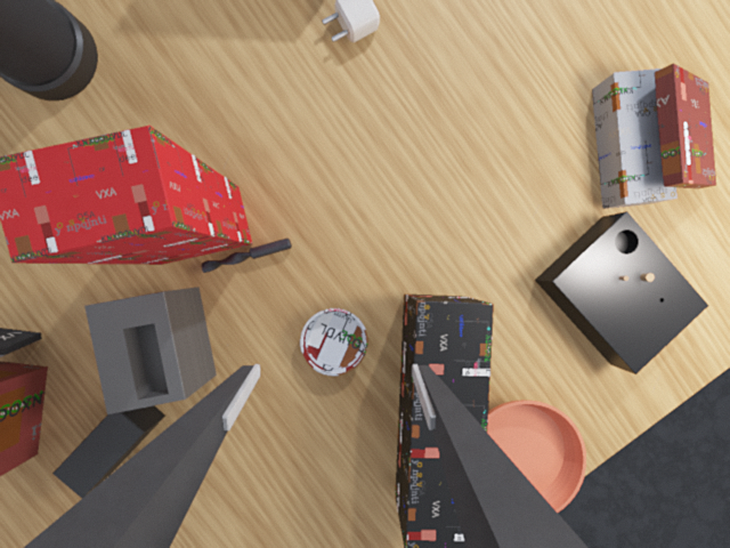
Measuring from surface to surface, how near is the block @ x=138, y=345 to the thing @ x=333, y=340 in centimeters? 9.5
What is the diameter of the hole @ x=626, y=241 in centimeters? 2.5
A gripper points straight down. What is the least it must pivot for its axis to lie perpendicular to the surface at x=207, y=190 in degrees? 90
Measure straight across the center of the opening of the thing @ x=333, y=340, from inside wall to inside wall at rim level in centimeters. 6.4
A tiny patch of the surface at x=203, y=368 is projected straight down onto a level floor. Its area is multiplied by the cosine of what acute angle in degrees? 90
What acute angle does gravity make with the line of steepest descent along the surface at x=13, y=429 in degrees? 0
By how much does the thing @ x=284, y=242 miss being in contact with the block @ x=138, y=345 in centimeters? 1.7
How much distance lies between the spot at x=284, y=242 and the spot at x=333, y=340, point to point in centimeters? 11.3
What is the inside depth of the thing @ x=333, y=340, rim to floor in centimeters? 1.1
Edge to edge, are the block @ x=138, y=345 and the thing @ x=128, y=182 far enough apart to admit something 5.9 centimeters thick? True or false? False.
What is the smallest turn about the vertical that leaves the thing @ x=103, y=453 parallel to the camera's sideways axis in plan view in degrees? 47
